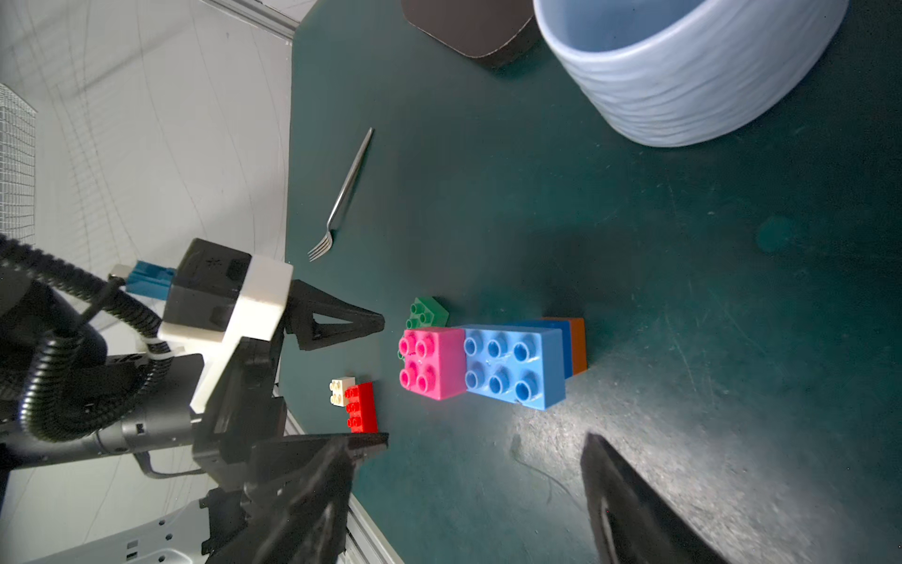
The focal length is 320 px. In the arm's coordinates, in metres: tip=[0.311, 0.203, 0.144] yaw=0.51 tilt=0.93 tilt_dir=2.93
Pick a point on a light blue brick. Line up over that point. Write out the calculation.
Light blue brick: pixel (518, 355)
Going straight down, the gripper lands at: (620, 386)
Gap right in the picture ≈ -0.016 m
Gap up in the picture ≈ 0.022 m
Picture right, in the arm's axes = (cos(yaw), sin(yaw)) = (cos(0.51), sin(0.51)) = (0.873, 0.488)
Picture up, in the arm's axes = (-sin(yaw), cos(yaw)) = (-0.488, 0.873)
Move = gap right × picture right + gap up × picture up = -0.016 × (0.873, 0.488) + 0.022 × (-0.488, 0.873) = (-0.025, 0.011) m
Target = tip + move = (0.311, 0.203) + (-0.025, 0.011) = (0.286, 0.214) m
Length of the move = √((-0.025)² + 0.011²) = 0.027 m
Lined up before the move (within 0.02 m)? 0.027 ≥ 0.02, so no
